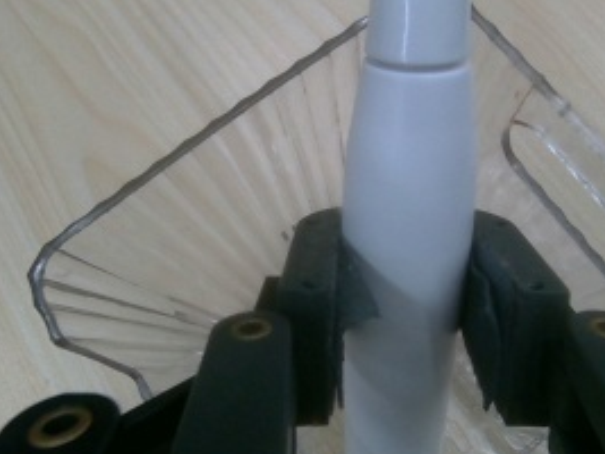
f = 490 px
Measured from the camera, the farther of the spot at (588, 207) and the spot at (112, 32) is the spot at (112, 32).
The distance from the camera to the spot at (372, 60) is 76mm.
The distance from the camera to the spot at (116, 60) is 228mm.
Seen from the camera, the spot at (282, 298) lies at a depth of 75mm.
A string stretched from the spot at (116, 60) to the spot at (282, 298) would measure 192mm.
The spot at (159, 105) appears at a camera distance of 219mm.
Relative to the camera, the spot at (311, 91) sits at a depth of 214mm.
